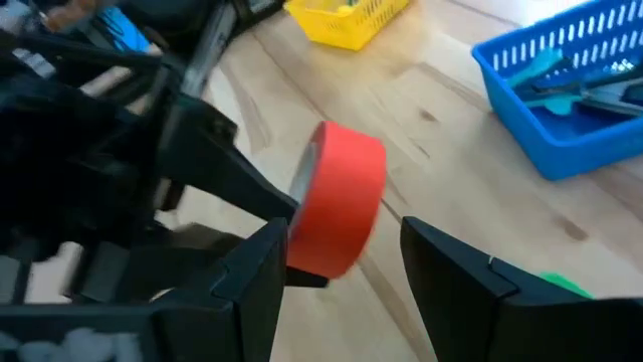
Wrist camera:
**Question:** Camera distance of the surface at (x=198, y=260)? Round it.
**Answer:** The depth is 0.13 meters.

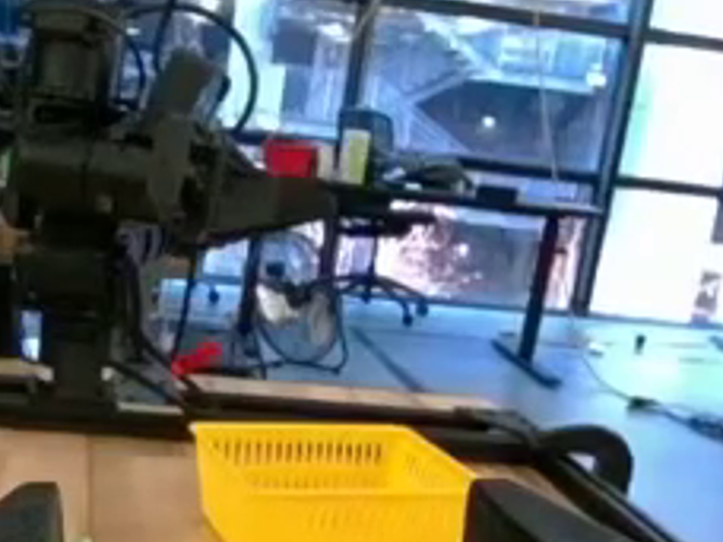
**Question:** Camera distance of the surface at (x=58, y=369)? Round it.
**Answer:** The depth is 0.73 meters.

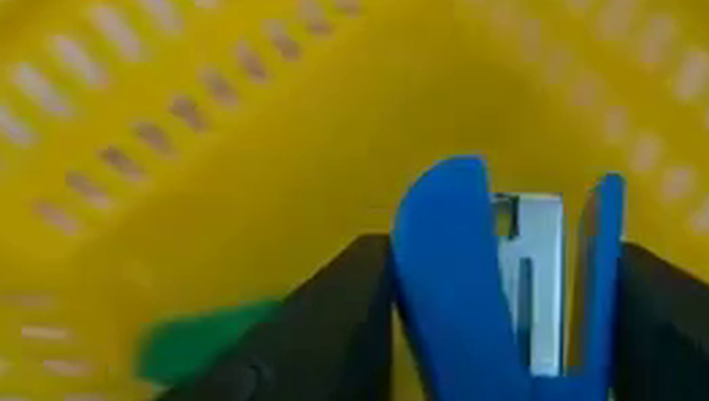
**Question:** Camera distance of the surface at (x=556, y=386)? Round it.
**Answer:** The depth is 0.09 meters.

